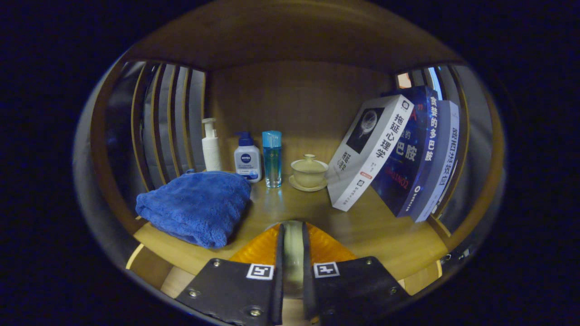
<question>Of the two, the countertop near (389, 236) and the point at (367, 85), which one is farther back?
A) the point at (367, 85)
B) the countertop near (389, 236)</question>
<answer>A)</answer>
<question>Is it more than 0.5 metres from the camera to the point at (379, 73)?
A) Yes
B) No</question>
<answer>B)</answer>
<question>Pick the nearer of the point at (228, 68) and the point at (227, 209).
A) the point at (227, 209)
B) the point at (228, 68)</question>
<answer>A)</answer>
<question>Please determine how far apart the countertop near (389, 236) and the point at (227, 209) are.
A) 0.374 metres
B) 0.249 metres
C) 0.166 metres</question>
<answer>B)</answer>
